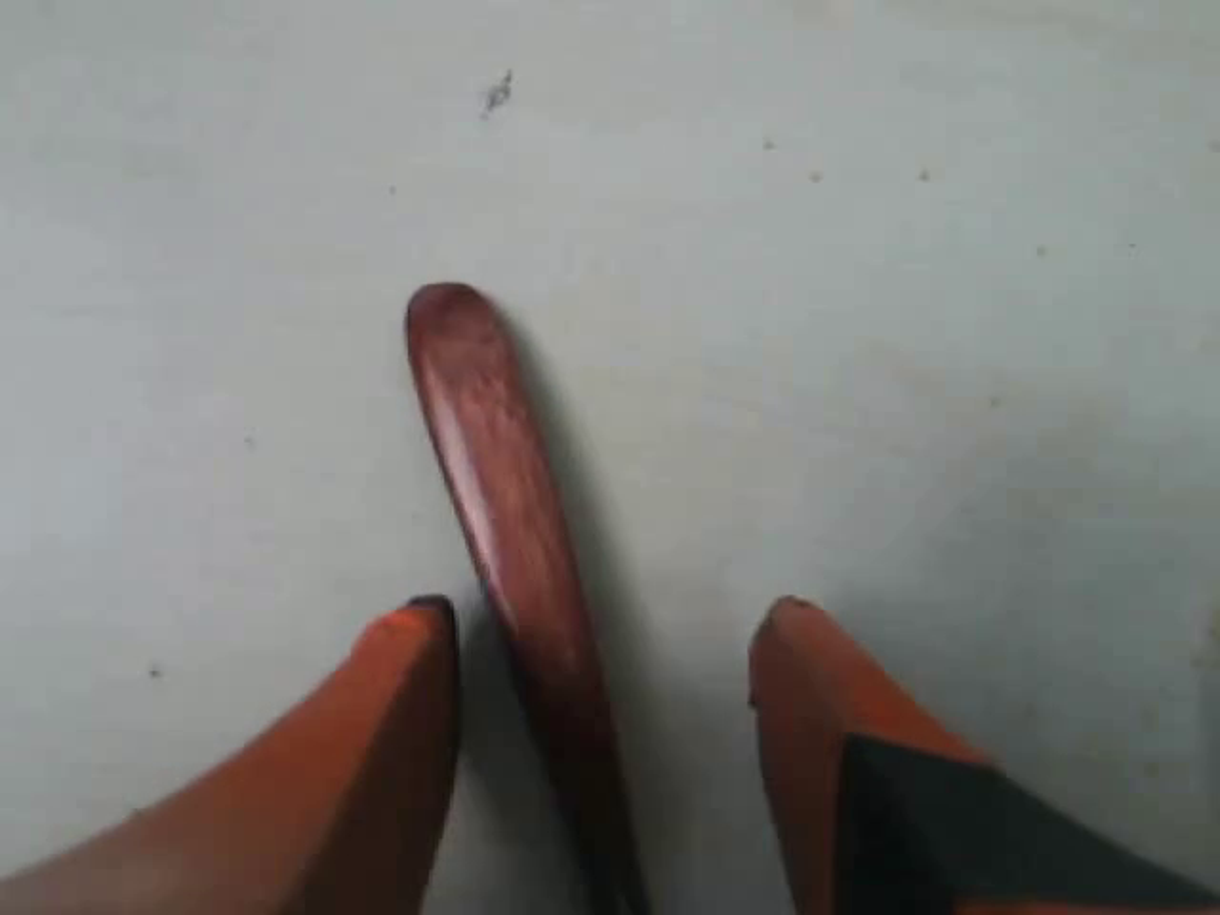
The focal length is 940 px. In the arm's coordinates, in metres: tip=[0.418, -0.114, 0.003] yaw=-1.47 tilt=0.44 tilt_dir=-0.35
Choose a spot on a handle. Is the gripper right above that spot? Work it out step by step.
Handle: pixel (506, 498)
Where the gripper would land: (615, 660)
Error right in the image ≈ -0.014 m
Error up in the image ≈ 0.021 m
Image right, in the arm's axes = (cos(yaw), sin(yaw)) = (cos(-1.47), sin(-1.47)) = (0.101, -0.995)
Image up, in the arm's axes = (-sin(yaw), cos(yaw)) = (0.995, 0.101)
Move = error right × image right + error up × image up = -0.014 × (0.101, -0.995) + 0.021 × (0.995, 0.101) = (0.019, 0.016) m
Target = tip + move = (0.418, -0.114) + (0.019, 0.016) = (0.437, -0.098) m
Distance to move = √(0.019² + 0.016²) = 0.025 m
Lined up (within 0.02 m)? 0.025 ≥ 0.02, so no
